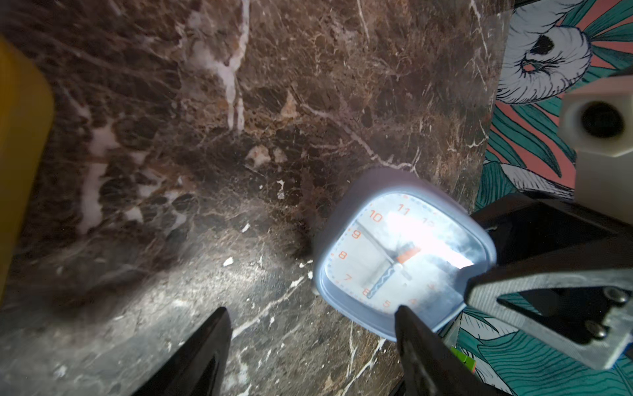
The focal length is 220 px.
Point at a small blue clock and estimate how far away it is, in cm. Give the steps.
Pixel: (401, 246)
Opposite edges: (354, 321), (444, 194)
Size in the image = sqrt((444 - 354)^2 + (321 - 194)^2) = 156 px
Actual size: about 8.9 cm
Depth = focal length * actual size / size in the image = 220 * 8.9 / 156 = 12.6 cm
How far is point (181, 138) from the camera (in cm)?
10.3
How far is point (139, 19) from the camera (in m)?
0.09
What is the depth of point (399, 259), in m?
0.13
